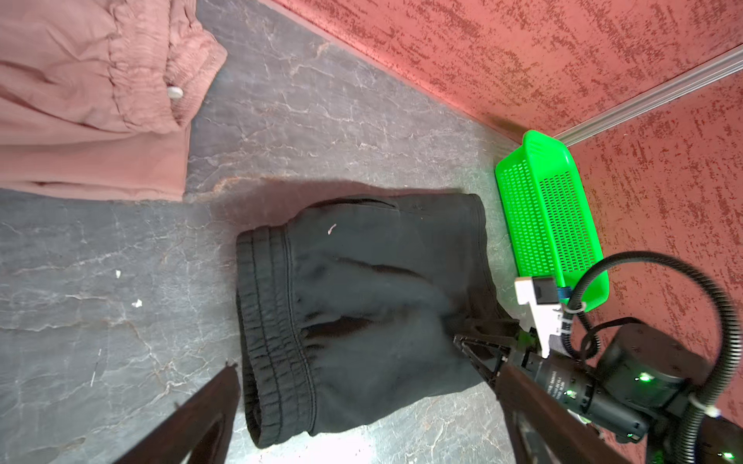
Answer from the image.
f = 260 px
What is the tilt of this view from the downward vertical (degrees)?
37
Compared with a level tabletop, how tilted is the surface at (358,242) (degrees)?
13
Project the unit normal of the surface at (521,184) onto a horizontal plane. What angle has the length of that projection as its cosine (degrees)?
18
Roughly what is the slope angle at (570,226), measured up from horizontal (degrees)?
81
